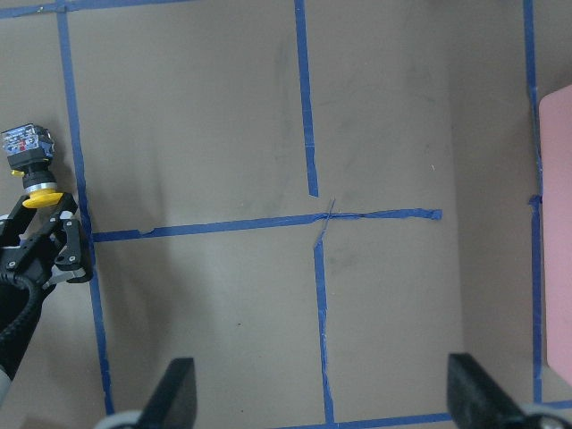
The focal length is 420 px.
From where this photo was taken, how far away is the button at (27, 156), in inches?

15.8

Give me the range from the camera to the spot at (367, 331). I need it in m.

0.455

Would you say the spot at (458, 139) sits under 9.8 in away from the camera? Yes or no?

No.

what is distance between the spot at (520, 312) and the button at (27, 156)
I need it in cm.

53.8

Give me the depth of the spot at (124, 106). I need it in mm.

428

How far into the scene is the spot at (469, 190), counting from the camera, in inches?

17.4

